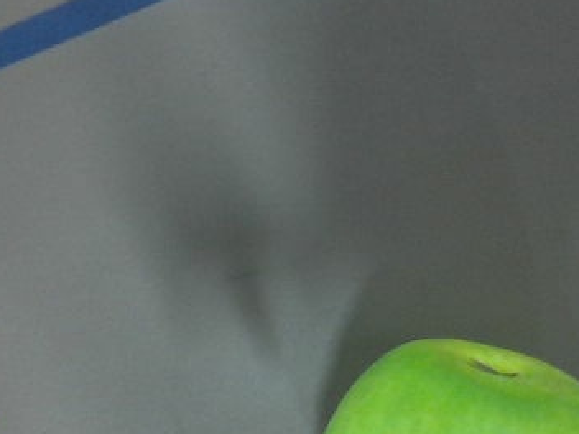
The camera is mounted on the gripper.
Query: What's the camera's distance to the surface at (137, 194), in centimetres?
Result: 22.4 cm.
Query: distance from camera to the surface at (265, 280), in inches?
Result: 8.8 in.
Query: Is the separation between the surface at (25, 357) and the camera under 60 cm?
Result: Yes.
